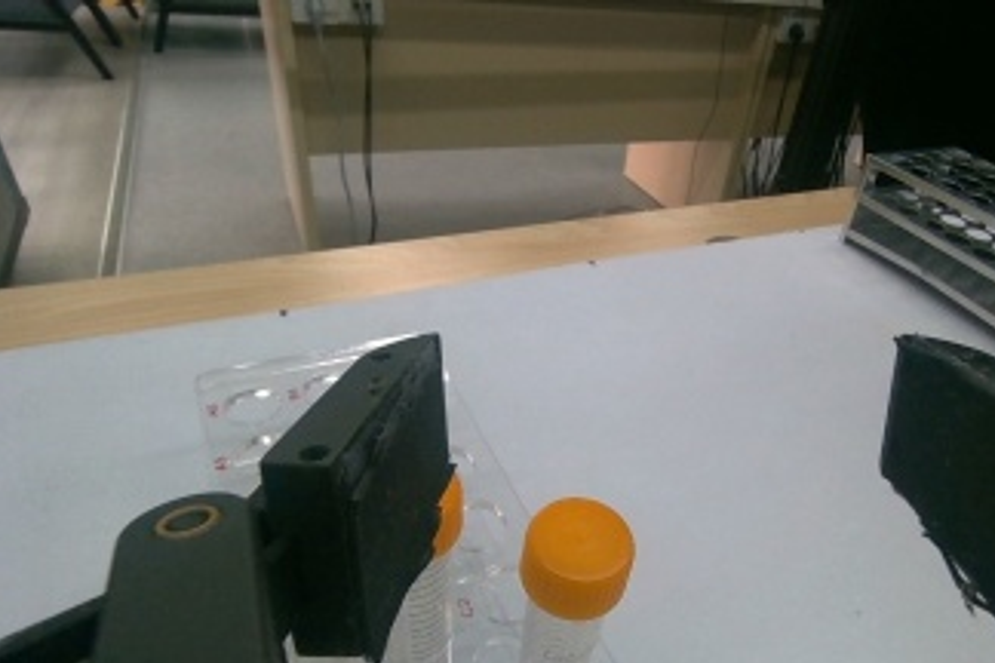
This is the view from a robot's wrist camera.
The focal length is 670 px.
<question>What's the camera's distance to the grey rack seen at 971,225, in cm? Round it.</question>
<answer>46</answer>
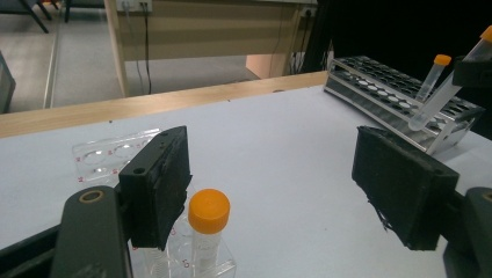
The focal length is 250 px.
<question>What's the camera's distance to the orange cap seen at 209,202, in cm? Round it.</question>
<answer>13</answer>
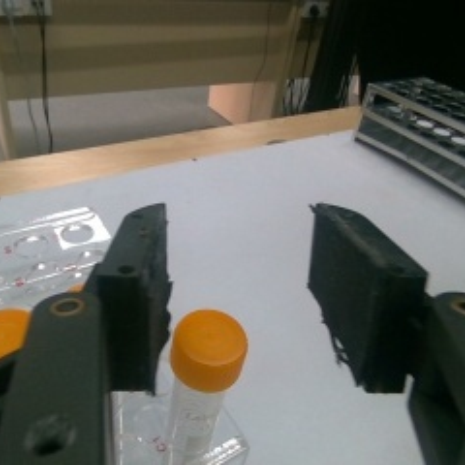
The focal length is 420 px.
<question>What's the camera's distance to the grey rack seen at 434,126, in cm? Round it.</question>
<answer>46</answer>
